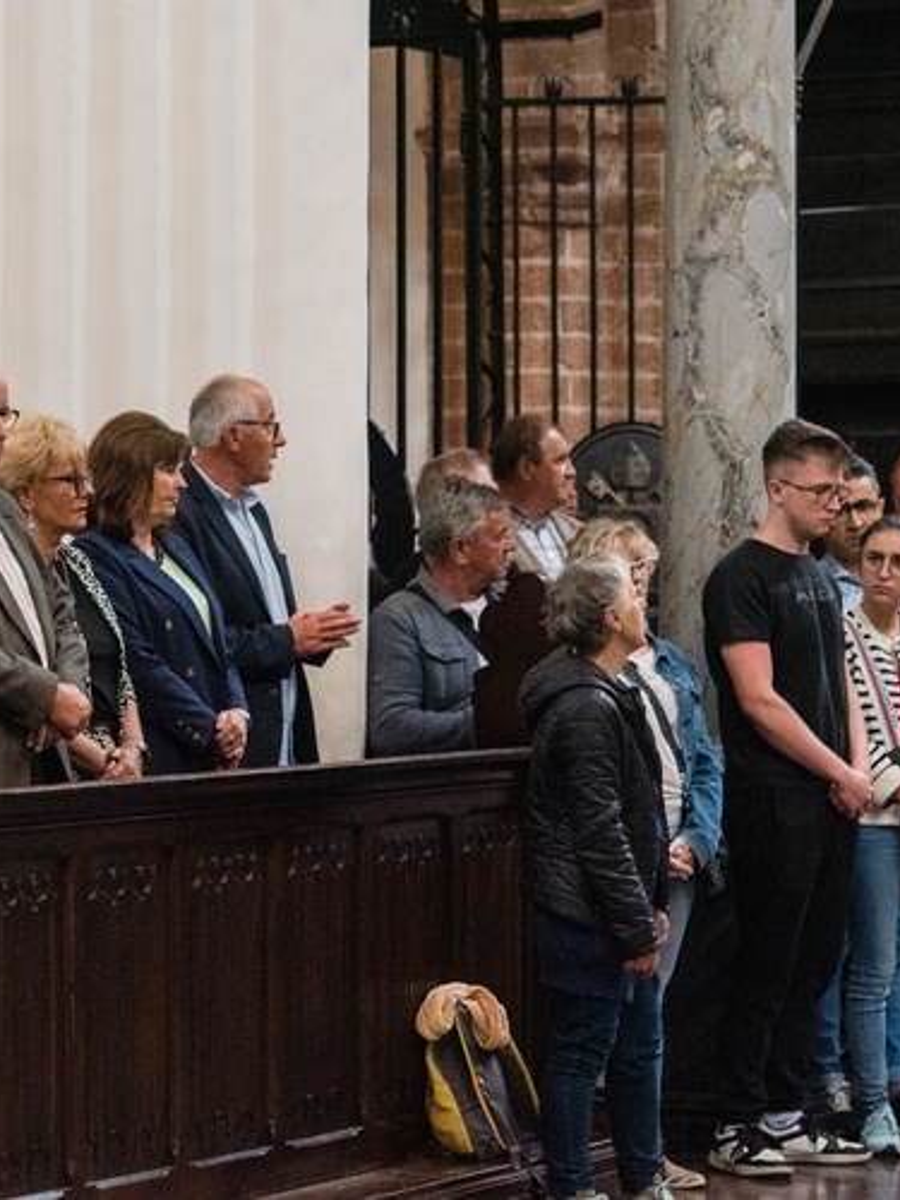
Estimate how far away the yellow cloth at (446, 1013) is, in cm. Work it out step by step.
Opposite edges: (415, 1013), (510, 1025)
Real span ≈ 22.0 cm
Apparent span = √((510 − 415)² + (1025 − 1013)²) = 96 px
Focal length ≈ 5930 px
Depth = focal length × real span ÷ apparent span = 5930 × 22.0 ÷ 96 = 1359.0 cm
